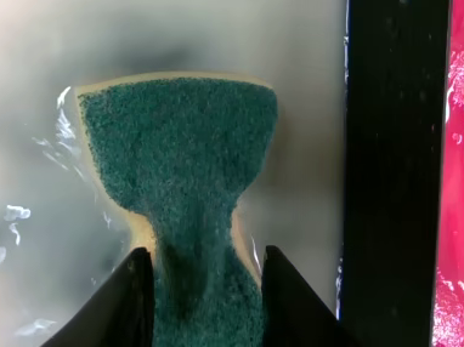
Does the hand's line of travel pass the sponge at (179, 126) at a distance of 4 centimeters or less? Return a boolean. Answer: True
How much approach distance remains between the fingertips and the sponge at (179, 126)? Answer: 1.9 centimeters
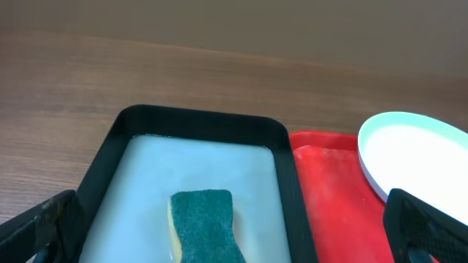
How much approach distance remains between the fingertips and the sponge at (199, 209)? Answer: 11.2 centimeters
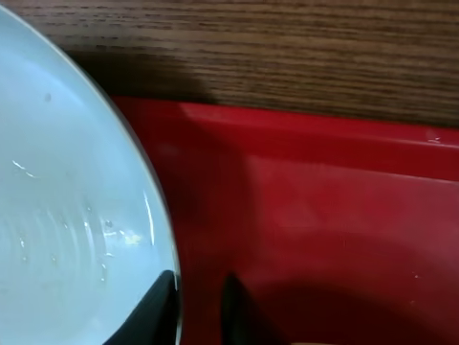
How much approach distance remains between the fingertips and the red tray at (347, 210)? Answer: 2.0 centimeters
